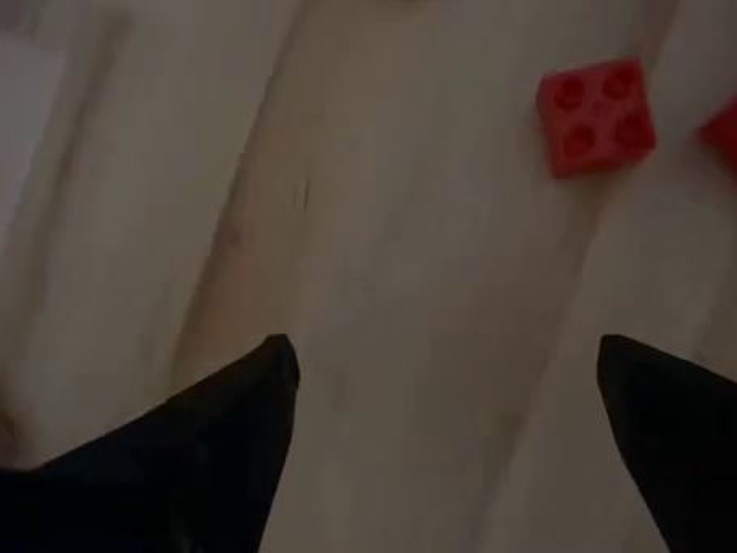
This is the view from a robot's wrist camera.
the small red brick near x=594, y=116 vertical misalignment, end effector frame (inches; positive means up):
1.7
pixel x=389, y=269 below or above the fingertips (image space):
above
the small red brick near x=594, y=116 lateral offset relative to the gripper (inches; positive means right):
2.0
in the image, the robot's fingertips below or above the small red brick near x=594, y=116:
below
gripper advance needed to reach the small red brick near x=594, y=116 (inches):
3.2
